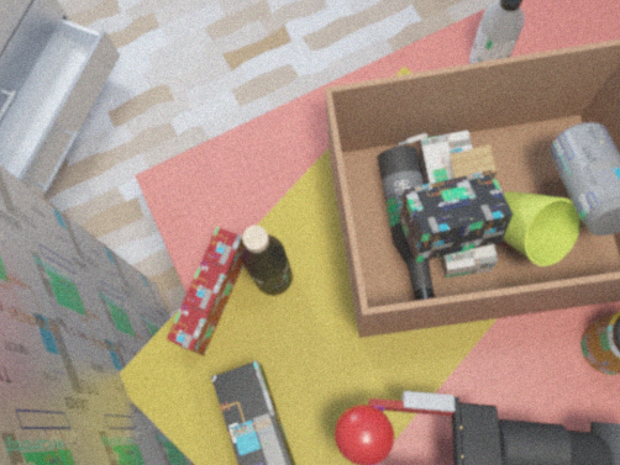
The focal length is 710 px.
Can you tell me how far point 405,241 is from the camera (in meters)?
1.027

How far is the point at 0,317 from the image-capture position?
0.710 m

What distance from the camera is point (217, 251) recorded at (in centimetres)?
100.5

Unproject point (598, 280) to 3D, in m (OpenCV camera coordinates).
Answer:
(0.332, 0.055, 0.836)

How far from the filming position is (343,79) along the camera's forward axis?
1165 millimetres

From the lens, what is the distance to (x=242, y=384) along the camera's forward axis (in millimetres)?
968

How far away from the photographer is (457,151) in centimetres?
104.2

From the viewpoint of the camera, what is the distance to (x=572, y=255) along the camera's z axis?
1064mm

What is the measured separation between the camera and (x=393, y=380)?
1.031 meters

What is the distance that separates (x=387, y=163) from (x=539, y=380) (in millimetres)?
379

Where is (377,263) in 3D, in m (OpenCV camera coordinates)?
(0.101, 0.047, 1.075)

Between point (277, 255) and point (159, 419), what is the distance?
0.323 metres

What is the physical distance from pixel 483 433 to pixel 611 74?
0.520 m
